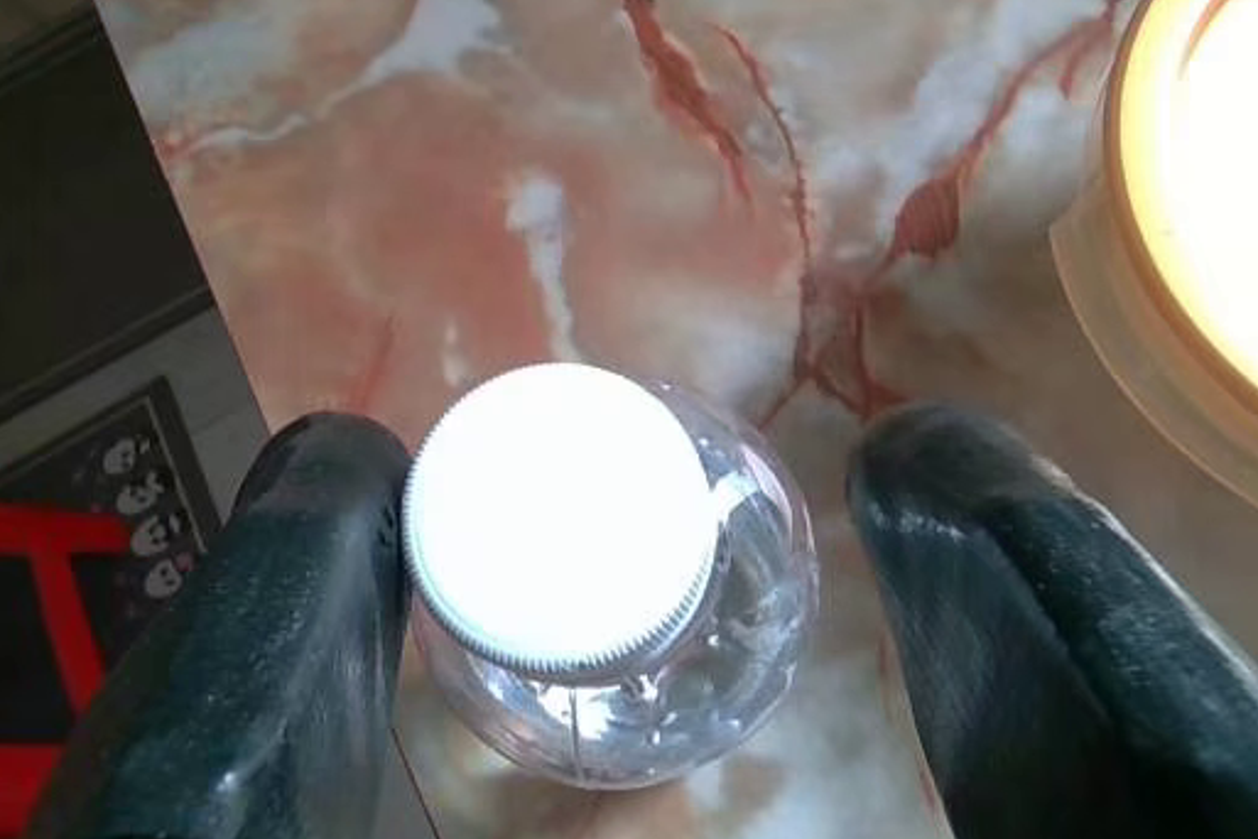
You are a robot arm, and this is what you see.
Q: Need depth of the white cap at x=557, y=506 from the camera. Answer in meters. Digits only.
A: 0.087
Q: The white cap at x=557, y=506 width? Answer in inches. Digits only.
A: 1.0
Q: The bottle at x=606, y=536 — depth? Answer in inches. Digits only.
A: 3.4
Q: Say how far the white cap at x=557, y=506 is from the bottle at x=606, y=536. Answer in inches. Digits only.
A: 0.2
